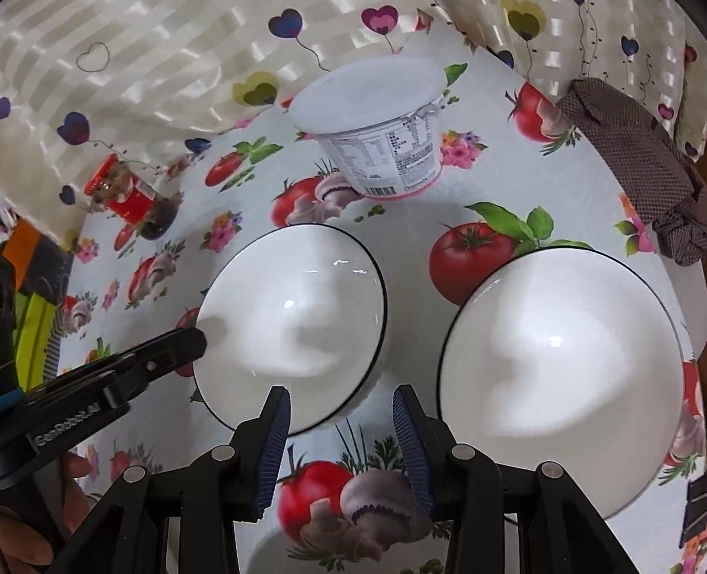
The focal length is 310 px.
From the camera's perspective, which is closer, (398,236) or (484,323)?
(484,323)

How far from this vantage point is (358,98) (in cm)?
17.8

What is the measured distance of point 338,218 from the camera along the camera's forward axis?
25.2 cm

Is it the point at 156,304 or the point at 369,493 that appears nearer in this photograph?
the point at 369,493

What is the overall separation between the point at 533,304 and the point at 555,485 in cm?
8.9

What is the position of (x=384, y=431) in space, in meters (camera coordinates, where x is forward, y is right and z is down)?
(0.163, 0.019, 0.083)

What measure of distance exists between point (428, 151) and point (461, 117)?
0.104m

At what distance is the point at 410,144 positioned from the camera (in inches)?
7.46

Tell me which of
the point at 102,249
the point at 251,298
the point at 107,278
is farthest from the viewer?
the point at 102,249

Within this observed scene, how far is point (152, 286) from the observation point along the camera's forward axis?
1.035 feet

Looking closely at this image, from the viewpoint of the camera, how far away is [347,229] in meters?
0.242

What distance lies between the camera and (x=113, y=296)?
0.356 metres

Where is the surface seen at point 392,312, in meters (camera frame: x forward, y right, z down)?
(0.197, 0.025, 0.016)

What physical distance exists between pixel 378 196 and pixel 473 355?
0.160m

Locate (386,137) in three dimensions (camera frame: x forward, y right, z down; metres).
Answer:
(0.178, 0.022, -0.096)

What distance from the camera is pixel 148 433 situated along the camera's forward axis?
222 millimetres

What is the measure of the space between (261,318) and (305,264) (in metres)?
0.042

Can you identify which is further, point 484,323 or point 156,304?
point 156,304

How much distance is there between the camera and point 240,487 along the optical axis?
2.31 inches

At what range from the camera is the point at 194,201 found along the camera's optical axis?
0.365 meters

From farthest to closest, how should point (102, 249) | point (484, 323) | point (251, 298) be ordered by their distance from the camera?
1. point (102, 249)
2. point (251, 298)
3. point (484, 323)

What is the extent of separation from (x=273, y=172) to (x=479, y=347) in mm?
290

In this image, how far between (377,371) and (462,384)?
75 mm
